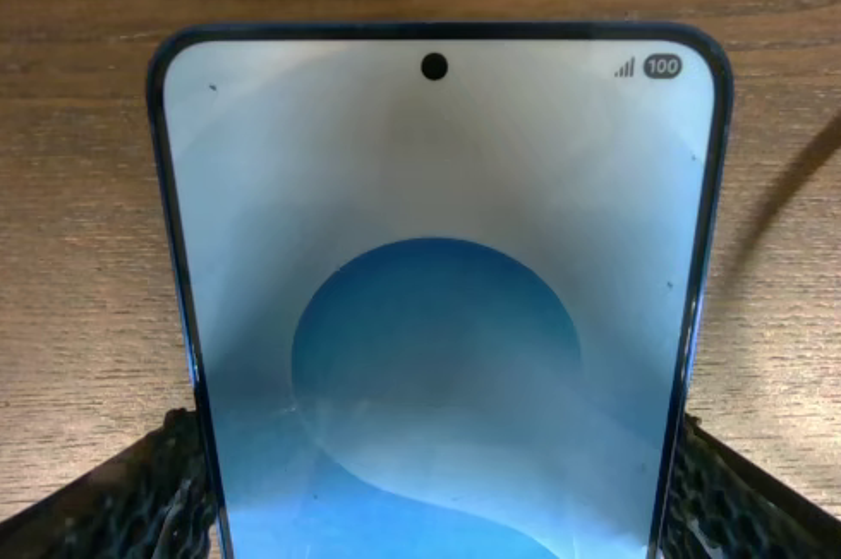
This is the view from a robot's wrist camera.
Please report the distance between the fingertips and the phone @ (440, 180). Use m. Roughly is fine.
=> about 0.05 m
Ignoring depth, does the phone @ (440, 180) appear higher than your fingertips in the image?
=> yes
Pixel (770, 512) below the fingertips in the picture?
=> yes
